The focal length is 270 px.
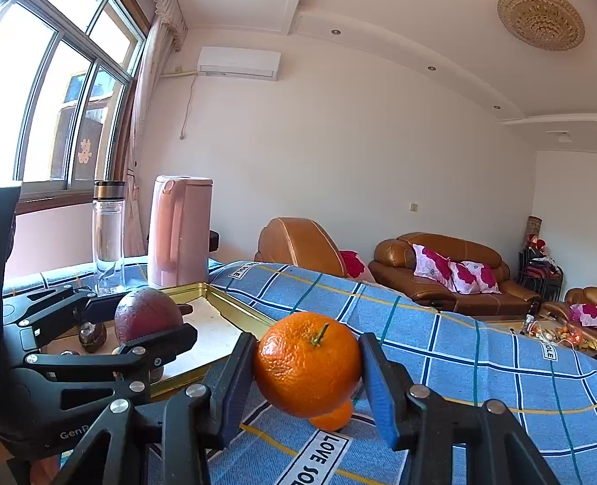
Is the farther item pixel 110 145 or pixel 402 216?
pixel 402 216

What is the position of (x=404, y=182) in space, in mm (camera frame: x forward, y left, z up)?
(2737, -1159, 684)

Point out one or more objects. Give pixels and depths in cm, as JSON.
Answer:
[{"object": "loose oranges", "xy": [335, 419], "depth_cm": 20.3}]

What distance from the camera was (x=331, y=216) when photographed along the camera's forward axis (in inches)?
105.44

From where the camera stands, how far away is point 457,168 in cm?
281.0

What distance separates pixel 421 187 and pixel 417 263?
976mm

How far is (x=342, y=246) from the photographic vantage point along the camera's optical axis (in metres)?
2.75

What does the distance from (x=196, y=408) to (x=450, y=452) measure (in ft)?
0.23

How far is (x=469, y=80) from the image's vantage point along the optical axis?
7.539ft

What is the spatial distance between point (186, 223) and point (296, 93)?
242.1 centimetres

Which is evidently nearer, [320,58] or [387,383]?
[387,383]

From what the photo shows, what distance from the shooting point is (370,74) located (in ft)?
8.06

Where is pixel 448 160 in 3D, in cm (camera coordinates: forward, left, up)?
(277.8, -180.0, 103.6)

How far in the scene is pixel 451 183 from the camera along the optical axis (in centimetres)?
282.7

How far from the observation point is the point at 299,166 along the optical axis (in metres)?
2.54

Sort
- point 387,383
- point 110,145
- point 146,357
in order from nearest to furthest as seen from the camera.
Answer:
1. point 387,383
2. point 146,357
3. point 110,145

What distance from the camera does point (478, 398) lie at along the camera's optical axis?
0.803 ft

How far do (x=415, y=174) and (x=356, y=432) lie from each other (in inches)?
117.43
